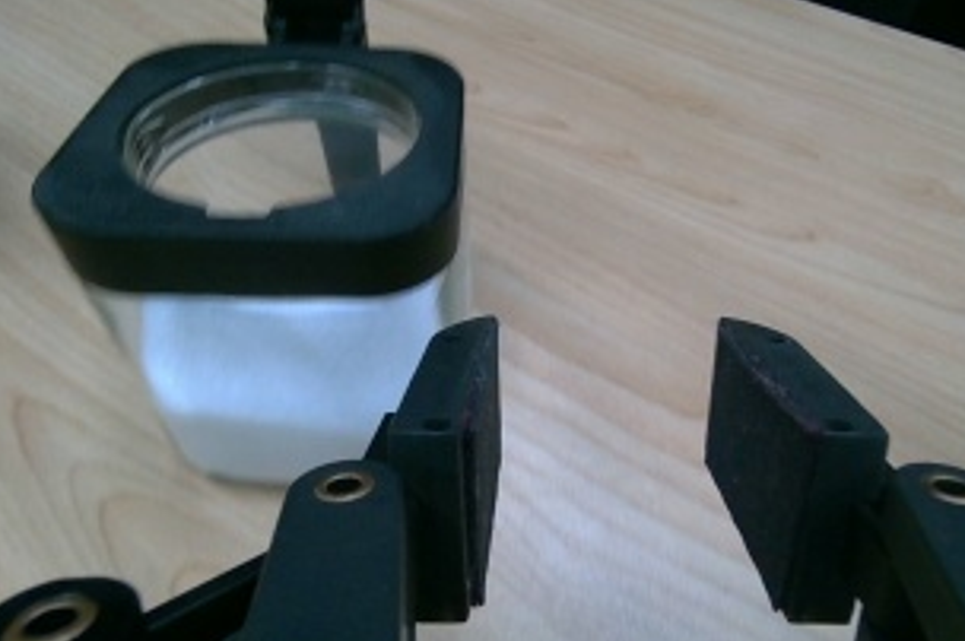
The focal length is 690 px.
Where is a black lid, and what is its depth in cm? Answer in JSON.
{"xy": [363, 242], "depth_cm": 11.4}
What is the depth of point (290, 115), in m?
0.16
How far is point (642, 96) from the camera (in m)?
0.33
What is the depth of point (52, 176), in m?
0.12
